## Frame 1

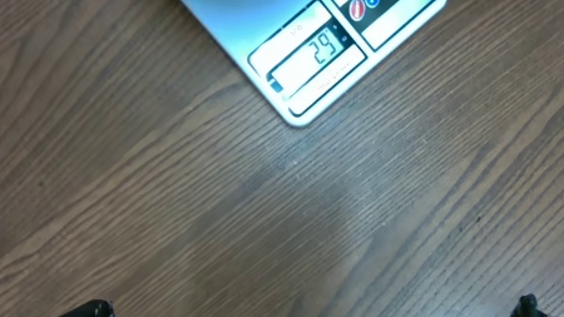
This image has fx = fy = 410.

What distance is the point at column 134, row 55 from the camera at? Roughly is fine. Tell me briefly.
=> I'd say 32 centimeters.
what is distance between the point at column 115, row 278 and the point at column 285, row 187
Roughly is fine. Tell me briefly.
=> I get 14 centimeters.
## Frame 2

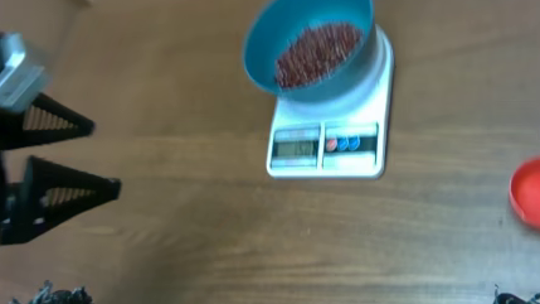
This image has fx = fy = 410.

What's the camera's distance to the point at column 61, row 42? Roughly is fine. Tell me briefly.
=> It's roughly 102 centimeters from the lens.
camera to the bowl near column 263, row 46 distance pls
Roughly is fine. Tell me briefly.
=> Roughly 53 centimeters.
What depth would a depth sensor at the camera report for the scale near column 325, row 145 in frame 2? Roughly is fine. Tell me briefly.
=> Around 50 centimeters.
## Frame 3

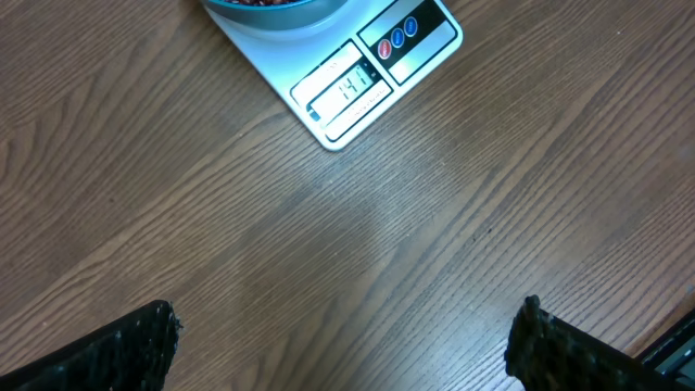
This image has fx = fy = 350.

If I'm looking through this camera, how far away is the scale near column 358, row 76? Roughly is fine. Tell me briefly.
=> Somewhere near 29 centimeters.
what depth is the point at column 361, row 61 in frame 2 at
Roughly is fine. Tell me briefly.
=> Around 44 centimeters.
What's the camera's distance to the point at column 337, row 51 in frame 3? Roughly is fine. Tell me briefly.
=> Looks like 29 centimeters.
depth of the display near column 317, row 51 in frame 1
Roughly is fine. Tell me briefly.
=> It's roughly 29 centimeters from the lens.
